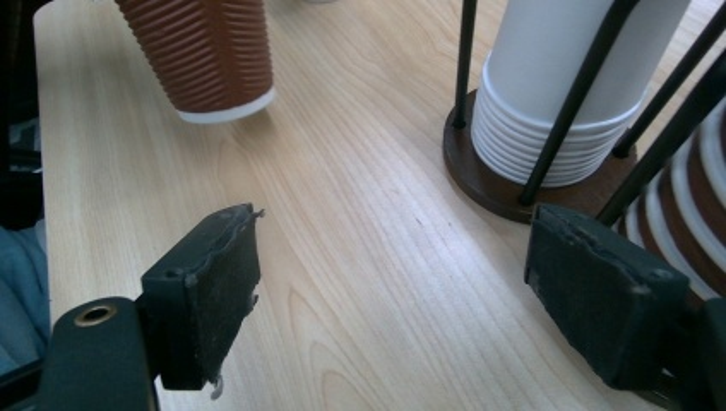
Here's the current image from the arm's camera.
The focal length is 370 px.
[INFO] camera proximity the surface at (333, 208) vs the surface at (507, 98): the surface at (507, 98)
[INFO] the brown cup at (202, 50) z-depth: 189 millimetres
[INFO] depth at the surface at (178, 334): 66 millimetres
